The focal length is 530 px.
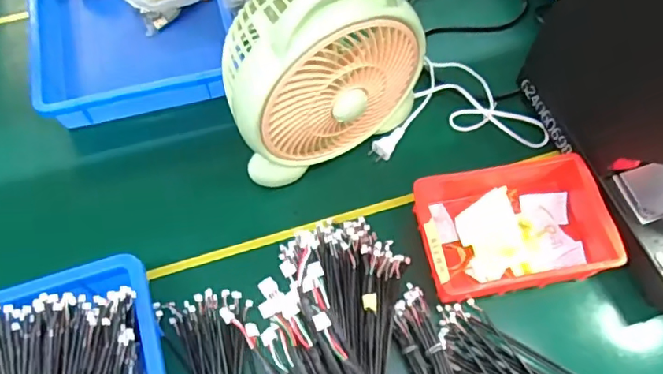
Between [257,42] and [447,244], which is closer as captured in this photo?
[257,42]

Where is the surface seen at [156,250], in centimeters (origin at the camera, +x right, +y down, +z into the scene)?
(-23.6, 8.5, 72.2)

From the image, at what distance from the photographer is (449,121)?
2.219 ft

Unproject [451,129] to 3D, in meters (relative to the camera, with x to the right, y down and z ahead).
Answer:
(0.152, -0.073, 0.673)

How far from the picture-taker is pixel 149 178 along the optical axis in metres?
0.698

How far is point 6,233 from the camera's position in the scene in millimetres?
635

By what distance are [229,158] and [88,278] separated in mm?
249

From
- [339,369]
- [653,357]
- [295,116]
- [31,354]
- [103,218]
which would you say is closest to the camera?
[339,369]

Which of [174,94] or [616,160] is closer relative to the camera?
[616,160]

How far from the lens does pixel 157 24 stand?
73.6 centimetres

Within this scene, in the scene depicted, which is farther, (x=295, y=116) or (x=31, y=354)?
(x=295, y=116)

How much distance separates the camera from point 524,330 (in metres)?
0.688

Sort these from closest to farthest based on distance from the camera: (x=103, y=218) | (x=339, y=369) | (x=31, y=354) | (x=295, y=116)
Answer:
1. (x=339, y=369)
2. (x=31, y=354)
3. (x=295, y=116)
4. (x=103, y=218)

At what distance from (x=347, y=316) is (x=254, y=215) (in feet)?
0.775

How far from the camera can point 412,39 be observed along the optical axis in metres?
0.535

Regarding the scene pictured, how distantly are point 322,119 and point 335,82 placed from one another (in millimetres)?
49

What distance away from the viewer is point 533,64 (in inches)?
25.28

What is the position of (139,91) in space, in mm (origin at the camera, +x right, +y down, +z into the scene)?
(-239, -119, 667)

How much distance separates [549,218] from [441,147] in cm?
15.4

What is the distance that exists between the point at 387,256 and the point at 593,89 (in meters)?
0.272

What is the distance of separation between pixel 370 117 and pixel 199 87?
224 mm

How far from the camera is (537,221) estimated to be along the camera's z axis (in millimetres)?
613

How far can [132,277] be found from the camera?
512 millimetres
